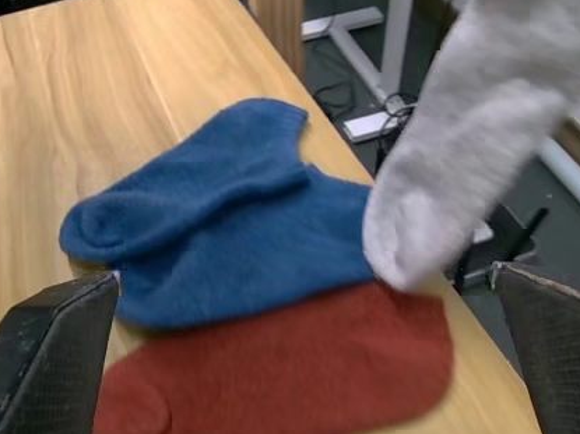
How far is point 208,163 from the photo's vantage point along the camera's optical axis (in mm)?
335

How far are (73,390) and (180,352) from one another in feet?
0.594

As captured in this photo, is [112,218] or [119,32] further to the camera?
[119,32]

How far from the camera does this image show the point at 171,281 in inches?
10.72

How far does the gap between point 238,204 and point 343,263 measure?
0.224ft

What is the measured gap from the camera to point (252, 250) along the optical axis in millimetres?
285

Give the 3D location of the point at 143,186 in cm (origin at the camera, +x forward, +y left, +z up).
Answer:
(32.2, 8.7, 1.8)

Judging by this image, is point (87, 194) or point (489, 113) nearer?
point (489, 113)

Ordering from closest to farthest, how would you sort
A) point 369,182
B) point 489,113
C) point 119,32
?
point 489,113 → point 369,182 → point 119,32

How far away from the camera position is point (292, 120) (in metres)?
0.351

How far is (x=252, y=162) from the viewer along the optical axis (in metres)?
0.332

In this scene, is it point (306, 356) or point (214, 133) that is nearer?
point (306, 356)

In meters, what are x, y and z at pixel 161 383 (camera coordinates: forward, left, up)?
(0.243, 0.058, -0.075)

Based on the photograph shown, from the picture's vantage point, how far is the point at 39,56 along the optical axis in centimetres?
43.0

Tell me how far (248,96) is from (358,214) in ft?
0.468

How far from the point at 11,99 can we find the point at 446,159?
0.323 m

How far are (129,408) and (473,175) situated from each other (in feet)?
0.587

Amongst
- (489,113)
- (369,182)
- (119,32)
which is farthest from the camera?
(119,32)

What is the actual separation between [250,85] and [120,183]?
128 mm

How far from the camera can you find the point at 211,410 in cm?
23.5

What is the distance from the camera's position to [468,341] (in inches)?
10.21

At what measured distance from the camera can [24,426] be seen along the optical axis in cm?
6.2

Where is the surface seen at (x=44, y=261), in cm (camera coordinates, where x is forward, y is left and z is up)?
(30.1, 13.9, -2.6)
